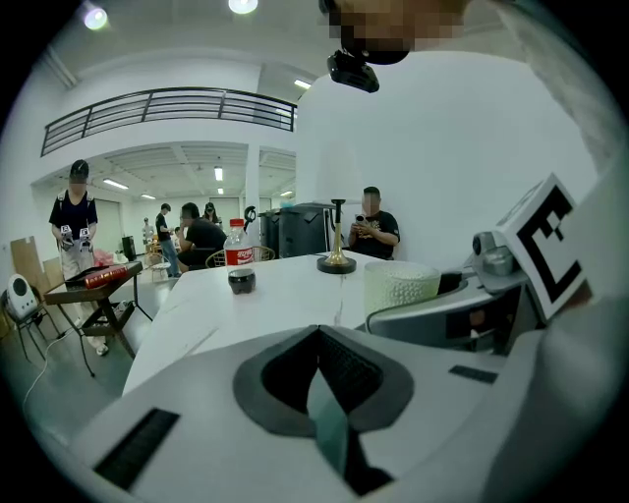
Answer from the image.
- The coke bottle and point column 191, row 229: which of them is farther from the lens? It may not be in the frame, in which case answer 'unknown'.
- point column 191, row 229
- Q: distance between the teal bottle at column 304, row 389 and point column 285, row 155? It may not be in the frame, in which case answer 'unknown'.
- unknown
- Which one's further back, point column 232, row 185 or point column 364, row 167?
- point column 232, row 185
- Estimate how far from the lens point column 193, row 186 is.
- 4.2 m
